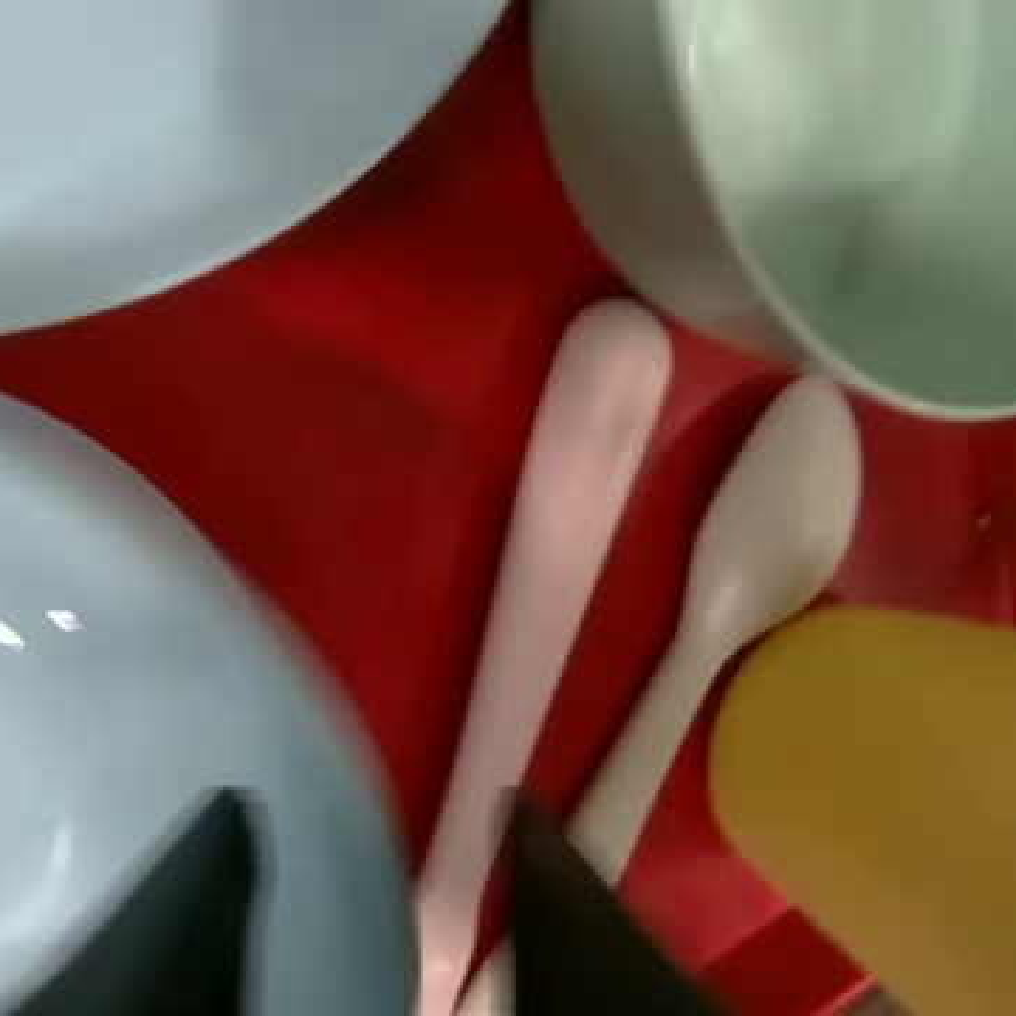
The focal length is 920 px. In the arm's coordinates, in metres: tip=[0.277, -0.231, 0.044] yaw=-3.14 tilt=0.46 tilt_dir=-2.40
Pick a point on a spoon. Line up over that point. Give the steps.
Spoon: pixel (611, 371)
Spot straight below the gripper: (274, 698)
Error right in the image ≈ 0.061 m
Error up in the image ≈ 0.048 m
Image right, in the arm's axes = (cos(yaw), sin(yaw)) = (cos(-3.14), sin(-3.14)) = (-1.000, -0.002)
Image up, in the arm's axes = (-sin(yaw), cos(yaw)) = (0.002, -1.000)
Move = error right × image right + error up × image up = 0.061 × (-1.000, -0.002) + 0.048 × (0.002, -1.000) = (-0.061, -0.048) m
Target = tip + move = (0.277, -0.231) + (-0.061, -0.048) = (0.216, -0.279) m
Length of the move = √((-0.061)² + (-0.048)²) = 0.078 m
Lined up before moving (within 0.02 m)? 0.078 ≥ 0.02, so no
